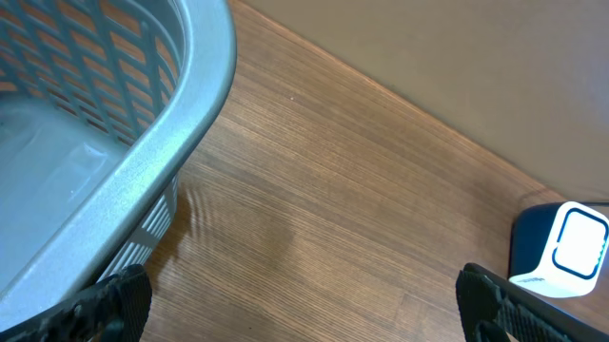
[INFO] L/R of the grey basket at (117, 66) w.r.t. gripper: Left.
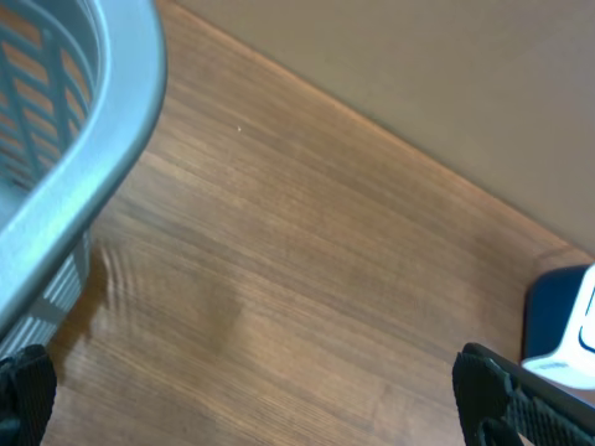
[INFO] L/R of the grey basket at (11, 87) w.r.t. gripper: Left.
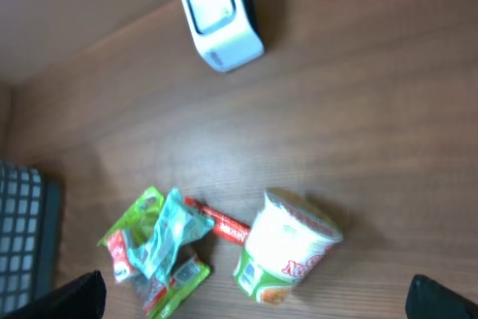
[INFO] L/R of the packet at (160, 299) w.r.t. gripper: Left.
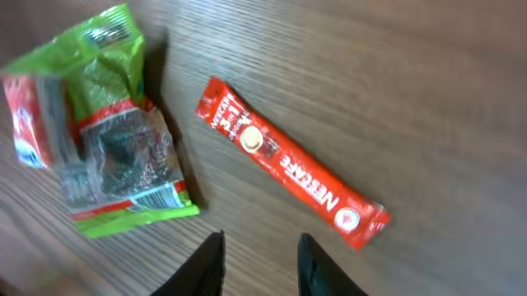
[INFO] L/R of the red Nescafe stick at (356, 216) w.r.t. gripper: Right.
